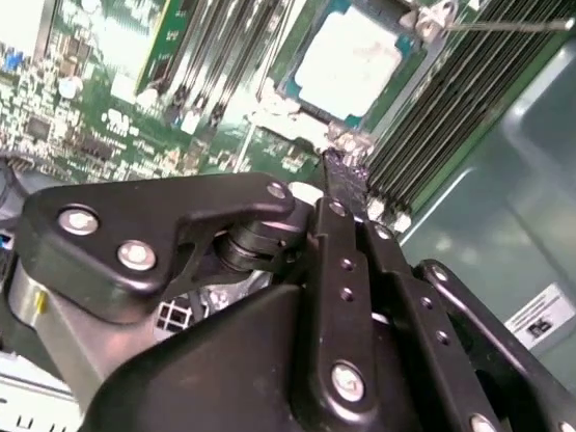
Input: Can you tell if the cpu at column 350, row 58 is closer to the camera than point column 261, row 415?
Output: no
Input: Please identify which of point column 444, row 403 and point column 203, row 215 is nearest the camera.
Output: Closer: point column 444, row 403
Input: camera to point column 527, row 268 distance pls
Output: 17.2 centimetres or so.
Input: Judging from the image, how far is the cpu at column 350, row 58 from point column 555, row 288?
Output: Somewhere around 13.6 centimetres.
